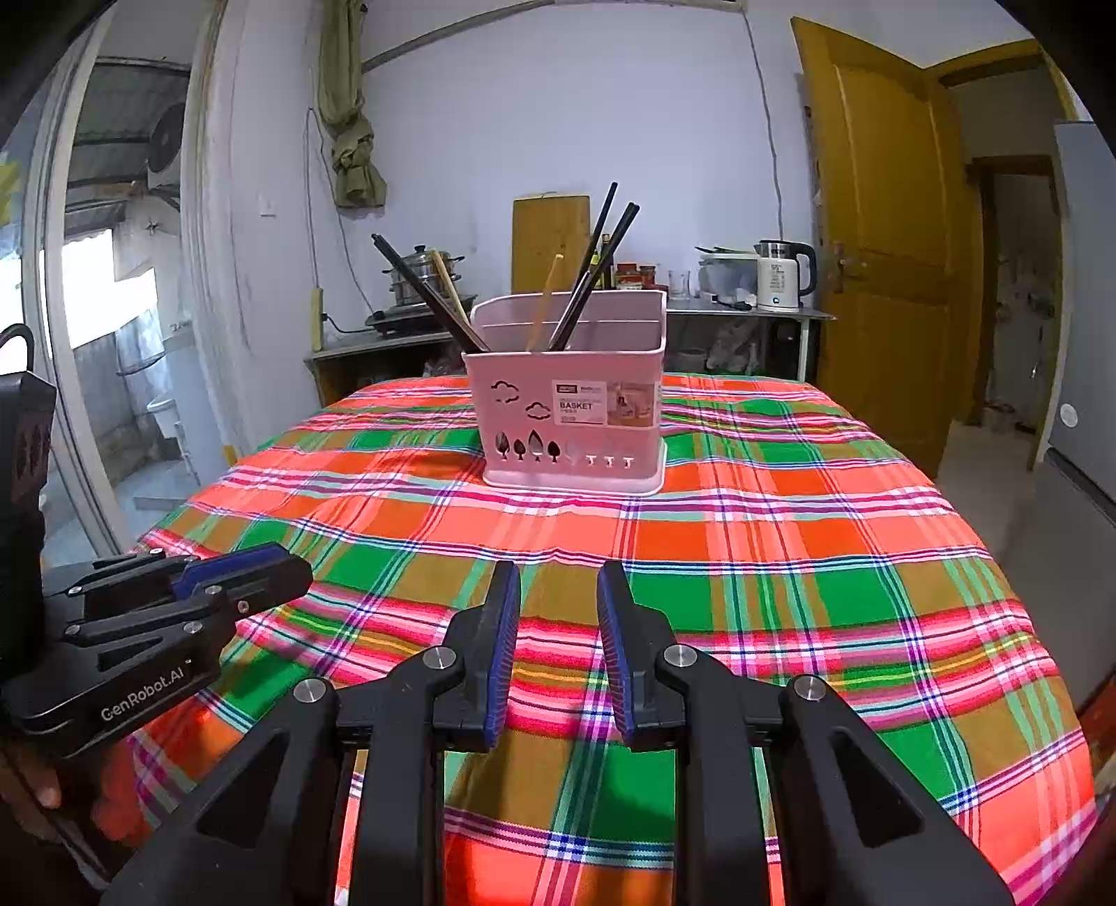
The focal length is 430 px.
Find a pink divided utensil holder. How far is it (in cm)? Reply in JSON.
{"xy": [571, 419], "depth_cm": 30.7}
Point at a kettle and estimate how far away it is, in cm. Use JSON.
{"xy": [780, 290], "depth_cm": 114.3}
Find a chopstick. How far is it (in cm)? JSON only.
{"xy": [462, 332], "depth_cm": 30.2}
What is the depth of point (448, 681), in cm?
7.2
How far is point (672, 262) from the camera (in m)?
1.549
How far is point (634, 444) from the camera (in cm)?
30.5
